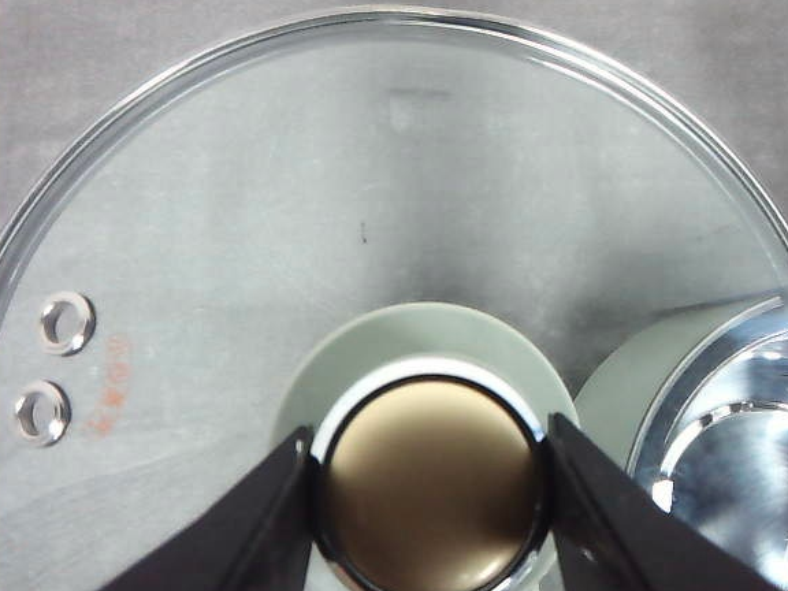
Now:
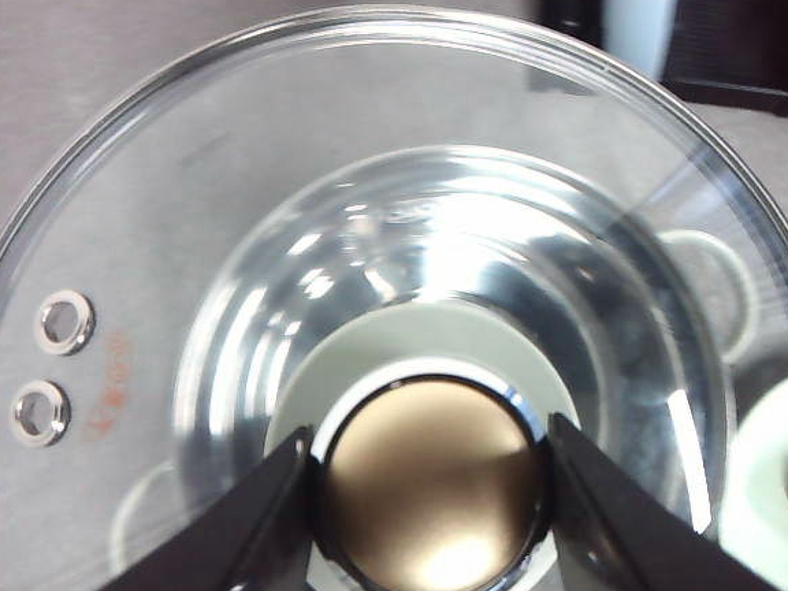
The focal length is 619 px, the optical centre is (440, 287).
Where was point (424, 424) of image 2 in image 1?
moved
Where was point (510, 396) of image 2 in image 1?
moved
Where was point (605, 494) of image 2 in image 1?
on the gripper
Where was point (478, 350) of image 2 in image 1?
moved
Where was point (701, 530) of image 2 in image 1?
out of view
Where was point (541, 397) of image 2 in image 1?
moved
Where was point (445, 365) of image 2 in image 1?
moved
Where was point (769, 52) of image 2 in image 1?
out of view
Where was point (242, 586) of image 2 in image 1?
on the gripper
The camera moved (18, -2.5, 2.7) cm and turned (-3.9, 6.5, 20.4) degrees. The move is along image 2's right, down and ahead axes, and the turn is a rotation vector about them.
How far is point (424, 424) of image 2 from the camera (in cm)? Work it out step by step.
In image 1: it moved, so can't triangulate
Depth by eye ≈ 9.9 cm
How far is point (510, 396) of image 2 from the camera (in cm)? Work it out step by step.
In image 1: it moved, so can't triangulate
Depth by eye ≈ 9.8 cm
